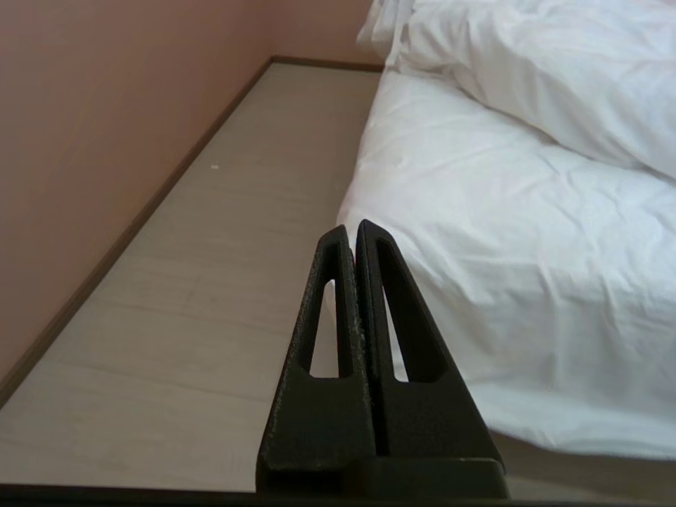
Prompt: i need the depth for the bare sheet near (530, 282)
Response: Estimated at 559mm.

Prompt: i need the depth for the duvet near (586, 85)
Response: Estimated at 667mm.

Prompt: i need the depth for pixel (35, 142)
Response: Estimated at 897mm.

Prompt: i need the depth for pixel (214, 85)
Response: Estimated at 1760mm.

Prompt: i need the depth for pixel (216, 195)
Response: Estimated at 1508mm.

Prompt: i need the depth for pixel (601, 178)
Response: Estimated at 662mm.

